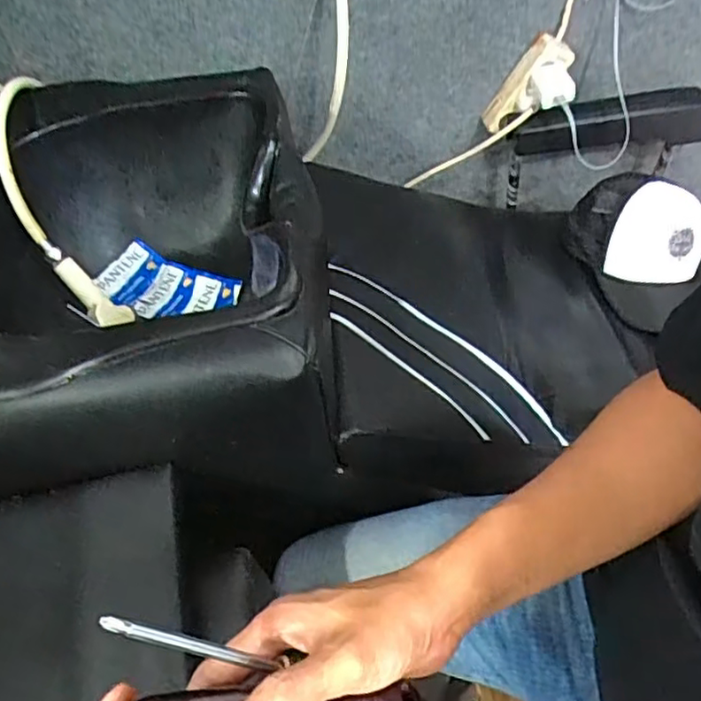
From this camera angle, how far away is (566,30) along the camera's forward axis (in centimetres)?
93.3

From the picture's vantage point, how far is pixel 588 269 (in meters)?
0.927

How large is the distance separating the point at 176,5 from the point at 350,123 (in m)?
0.302

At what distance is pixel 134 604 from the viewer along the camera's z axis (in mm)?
534

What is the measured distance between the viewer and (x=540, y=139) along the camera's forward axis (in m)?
1.021

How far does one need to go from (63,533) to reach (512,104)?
864 millimetres

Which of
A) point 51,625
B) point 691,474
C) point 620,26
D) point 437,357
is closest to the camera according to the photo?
point 691,474

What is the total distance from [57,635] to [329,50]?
80.0cm

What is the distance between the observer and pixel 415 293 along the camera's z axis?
0.794 metres

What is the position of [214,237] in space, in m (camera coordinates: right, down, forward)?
(-0.183, -0.152, 0.859)

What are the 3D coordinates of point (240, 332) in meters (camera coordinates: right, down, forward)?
(-0.096, -0.016, 0.555)

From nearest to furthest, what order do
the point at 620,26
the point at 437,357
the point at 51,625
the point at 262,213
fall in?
the point at 51,625 → the point at 262,213 → the point at 437,357 → the point at 620,26

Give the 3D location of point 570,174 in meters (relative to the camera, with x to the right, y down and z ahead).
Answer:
(0.389, -0.310, 1.126)

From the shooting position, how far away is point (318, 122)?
0.992m

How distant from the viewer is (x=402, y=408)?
69.5 cm

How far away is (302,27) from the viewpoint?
891 millimetres

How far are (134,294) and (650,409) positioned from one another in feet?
2.083

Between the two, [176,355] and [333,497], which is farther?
[333,497]

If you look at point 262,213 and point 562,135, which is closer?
point 262,213

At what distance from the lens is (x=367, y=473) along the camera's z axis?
0.707m

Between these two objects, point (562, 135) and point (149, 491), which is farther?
point (562, 135)

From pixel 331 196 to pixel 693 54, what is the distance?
648 millimetres

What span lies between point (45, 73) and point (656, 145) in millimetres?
958
